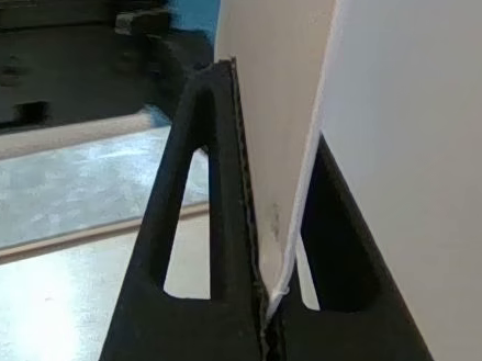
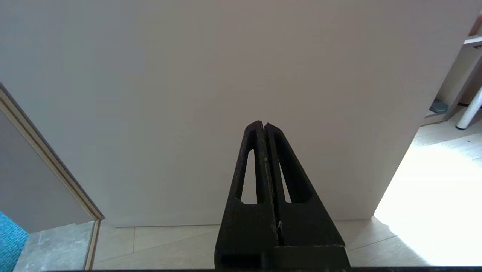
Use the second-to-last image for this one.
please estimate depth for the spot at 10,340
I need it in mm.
I'd say 1143 millimeters.
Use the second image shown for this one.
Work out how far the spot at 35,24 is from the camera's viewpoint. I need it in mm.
Roughly 425 millimeters.
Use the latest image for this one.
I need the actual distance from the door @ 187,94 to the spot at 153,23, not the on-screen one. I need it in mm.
Estimated: 151 millimeters.
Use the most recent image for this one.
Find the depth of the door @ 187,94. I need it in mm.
About 522 millimeters.
